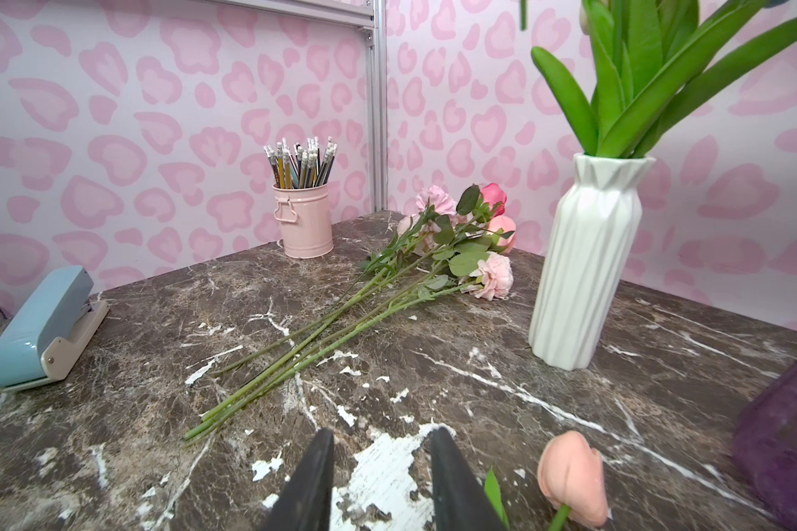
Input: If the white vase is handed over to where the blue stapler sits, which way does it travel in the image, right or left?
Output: left
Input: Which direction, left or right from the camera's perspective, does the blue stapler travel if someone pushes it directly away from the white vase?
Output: left
